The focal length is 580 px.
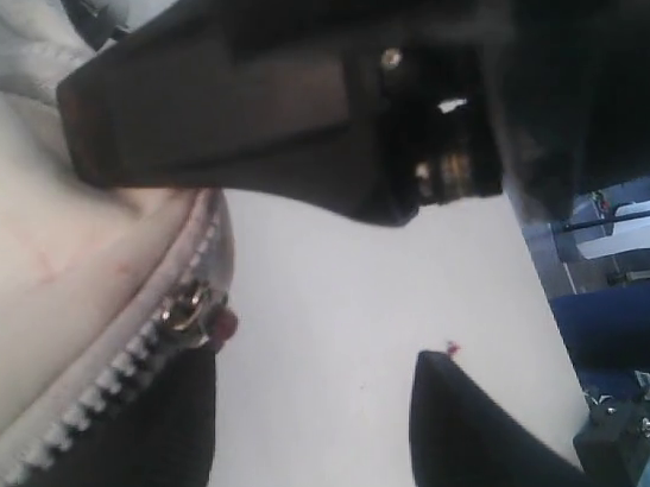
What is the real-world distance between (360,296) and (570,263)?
203.2 cm

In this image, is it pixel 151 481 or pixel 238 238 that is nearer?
pixel 151 481

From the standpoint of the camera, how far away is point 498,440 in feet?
0.281

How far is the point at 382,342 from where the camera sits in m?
0.347

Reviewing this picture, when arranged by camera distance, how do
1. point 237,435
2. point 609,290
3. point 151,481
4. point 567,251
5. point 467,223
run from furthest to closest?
point 567,251
point 609,290
point 467,223
point 237,435
point 151,481

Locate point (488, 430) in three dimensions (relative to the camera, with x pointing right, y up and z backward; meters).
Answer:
(0.024, -0.028, -0.088)

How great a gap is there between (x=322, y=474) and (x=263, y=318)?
0.083 metres

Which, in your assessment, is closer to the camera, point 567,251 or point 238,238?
point 238,238

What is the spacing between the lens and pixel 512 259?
0.472m

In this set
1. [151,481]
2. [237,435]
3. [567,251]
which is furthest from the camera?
[567,251]

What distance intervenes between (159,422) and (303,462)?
0.718 feet

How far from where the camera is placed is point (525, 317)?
0.466 meters

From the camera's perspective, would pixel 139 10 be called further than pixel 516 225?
No

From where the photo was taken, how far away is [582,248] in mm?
2234

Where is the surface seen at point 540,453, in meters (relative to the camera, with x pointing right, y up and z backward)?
(0.030, -0.029, -0.084)

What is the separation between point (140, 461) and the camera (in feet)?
0.248

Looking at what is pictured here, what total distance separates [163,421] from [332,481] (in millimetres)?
234

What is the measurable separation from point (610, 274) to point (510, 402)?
6.987 ft

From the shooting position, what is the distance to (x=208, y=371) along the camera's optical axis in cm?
10.1

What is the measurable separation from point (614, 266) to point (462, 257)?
2176 millimetres

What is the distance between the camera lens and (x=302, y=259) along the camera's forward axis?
31.6 centimetres

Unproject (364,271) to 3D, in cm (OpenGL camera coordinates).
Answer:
(2.3, -1.7, -34.9)

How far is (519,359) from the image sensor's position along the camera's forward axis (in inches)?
17.62
